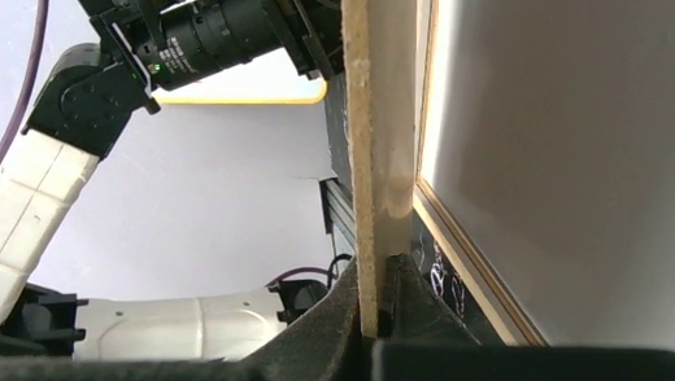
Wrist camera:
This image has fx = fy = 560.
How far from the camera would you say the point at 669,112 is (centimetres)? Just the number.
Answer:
22.9
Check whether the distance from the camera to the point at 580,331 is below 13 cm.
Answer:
nope
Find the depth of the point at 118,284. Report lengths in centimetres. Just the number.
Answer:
90.7
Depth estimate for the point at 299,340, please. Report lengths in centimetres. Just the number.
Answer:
8.6
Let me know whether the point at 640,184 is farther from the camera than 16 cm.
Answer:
yep
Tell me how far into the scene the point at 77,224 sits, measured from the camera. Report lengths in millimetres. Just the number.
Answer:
859
